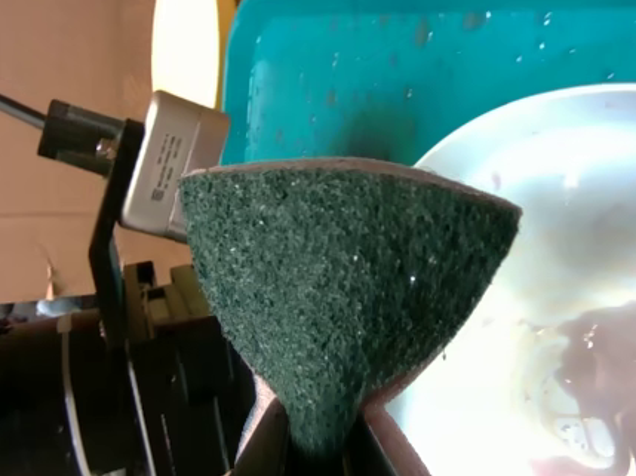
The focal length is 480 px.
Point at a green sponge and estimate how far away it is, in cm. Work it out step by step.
Pixel: (347, 281)
Edges: (250, 165), (434, 355)
Size in the image = sqrt((434 - 250)^2 + (355 - 165)^2) = 264 px
Actual size ≈ 4.5 cm
Depth = focal length * actual size / size in the image = 480 * 4.5 / 264 = 8.2 cm
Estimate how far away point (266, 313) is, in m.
0.08
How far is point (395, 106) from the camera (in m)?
0.21
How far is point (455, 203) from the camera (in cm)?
7.7
